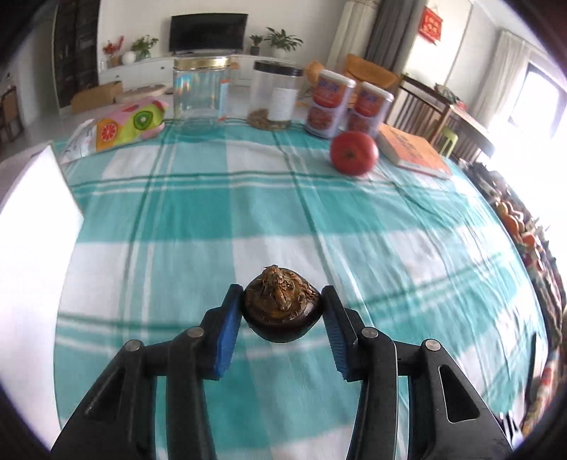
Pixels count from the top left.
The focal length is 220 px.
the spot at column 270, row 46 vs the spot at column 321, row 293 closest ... The spot at column 321, row 293
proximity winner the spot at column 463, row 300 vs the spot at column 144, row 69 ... The spot at column 463, row 300
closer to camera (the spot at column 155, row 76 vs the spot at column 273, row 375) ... The spot at column 273, row 375
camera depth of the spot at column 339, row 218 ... 234 mm
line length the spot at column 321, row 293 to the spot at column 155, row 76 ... 2758 mm
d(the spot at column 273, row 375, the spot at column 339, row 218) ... 172 mm
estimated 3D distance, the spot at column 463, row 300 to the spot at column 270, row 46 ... 2713 mm
